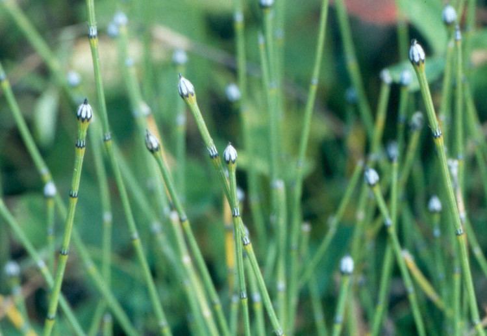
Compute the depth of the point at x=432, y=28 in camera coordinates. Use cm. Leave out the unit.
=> 37.0
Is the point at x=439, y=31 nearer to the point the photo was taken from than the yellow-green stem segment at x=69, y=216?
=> no
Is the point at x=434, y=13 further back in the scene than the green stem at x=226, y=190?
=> yes
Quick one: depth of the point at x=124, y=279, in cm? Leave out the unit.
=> 39.6
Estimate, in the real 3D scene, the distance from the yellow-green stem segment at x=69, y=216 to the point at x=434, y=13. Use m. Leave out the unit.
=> 0.177
